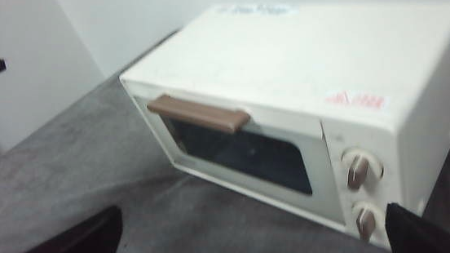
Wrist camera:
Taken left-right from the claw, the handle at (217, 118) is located 0.037 meters left.
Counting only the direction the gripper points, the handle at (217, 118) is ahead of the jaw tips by 0.246 meters.
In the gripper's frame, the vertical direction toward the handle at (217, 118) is down.
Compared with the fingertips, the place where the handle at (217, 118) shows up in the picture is higher.
